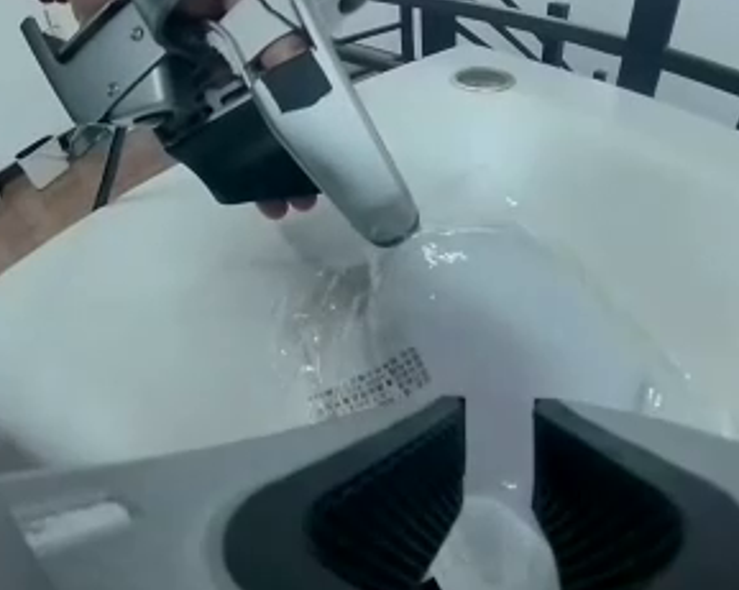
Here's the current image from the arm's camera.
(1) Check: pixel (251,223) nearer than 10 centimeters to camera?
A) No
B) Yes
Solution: A
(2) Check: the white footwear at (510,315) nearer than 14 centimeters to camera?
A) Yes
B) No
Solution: B
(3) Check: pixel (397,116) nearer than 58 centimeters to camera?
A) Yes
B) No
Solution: A
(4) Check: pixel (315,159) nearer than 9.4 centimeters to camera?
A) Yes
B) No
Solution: B
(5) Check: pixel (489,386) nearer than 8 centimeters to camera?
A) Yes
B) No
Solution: B
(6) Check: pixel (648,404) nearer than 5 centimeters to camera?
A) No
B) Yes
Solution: A
